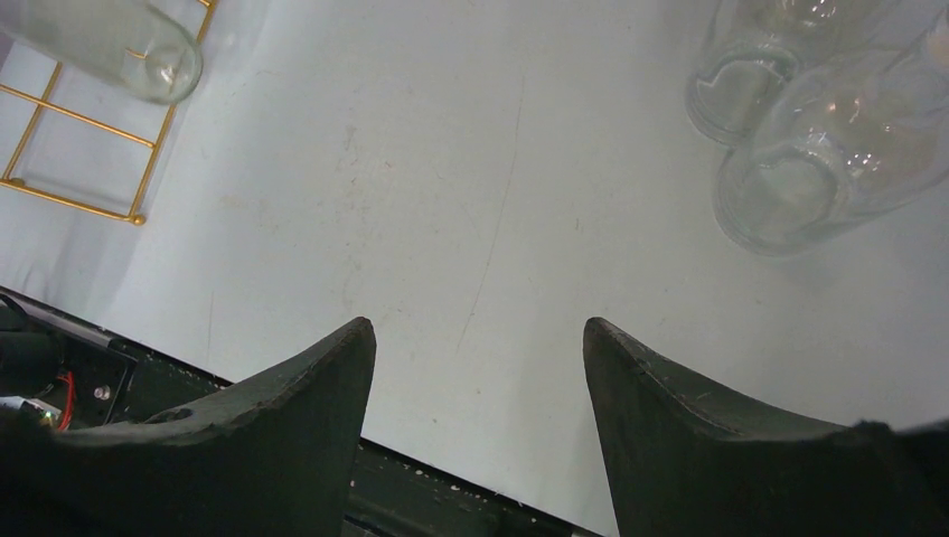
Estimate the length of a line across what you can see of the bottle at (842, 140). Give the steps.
Real span ≈ 12.8 cm
Edges: (811, 71), (877, 215)
Span in pixels = √((877 - 811)² + (215 - 71)²) = 158 px
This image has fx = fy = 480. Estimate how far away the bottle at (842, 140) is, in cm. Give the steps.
Depth = focal length · real span / span in pixels = 480 · 12.8 / 158 = 38.9 cm
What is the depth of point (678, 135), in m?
0.407
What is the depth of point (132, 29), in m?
0.474
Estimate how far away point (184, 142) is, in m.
0.516
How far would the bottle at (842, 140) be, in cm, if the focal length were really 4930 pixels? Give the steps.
Depth = focal length · real span / span in pixels = 4930 · 12.8 / 158 = 399.4 cm
